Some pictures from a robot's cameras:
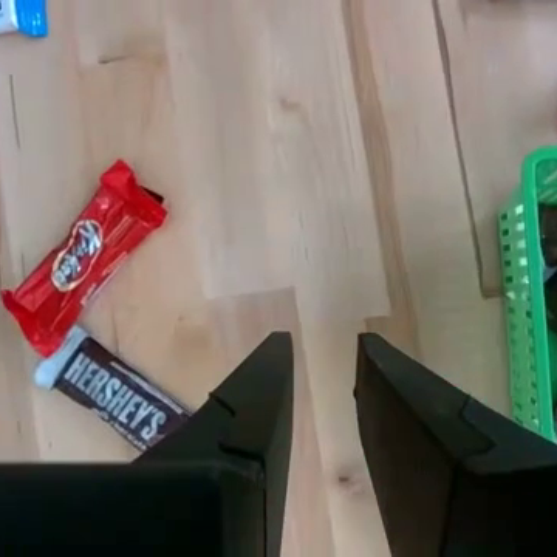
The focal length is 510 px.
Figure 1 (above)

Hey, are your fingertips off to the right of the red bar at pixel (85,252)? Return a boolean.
True
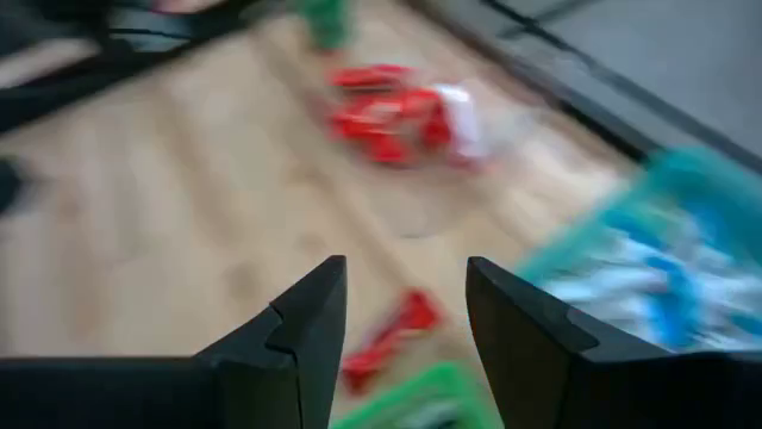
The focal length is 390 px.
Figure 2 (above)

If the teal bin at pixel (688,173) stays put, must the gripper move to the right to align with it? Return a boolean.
True
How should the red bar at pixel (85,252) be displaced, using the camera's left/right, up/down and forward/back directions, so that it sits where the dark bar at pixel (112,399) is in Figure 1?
Right: 1.1 centimetres / down: 6.7 centimetres / forward: 0.2 centimetres.
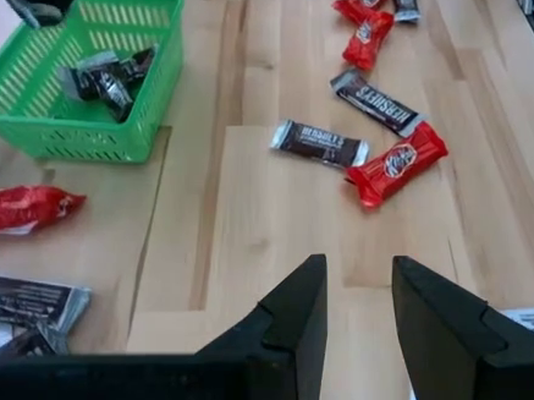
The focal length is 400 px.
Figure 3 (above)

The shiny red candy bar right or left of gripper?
Right.
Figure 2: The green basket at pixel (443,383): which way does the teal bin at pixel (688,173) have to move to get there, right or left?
Left.
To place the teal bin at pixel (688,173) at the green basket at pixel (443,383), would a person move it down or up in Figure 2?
Down.
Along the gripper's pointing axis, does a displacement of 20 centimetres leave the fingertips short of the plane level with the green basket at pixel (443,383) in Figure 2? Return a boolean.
False
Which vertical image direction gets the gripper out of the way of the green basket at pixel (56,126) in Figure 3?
Down.
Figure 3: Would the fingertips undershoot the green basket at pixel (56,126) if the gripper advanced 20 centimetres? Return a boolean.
False
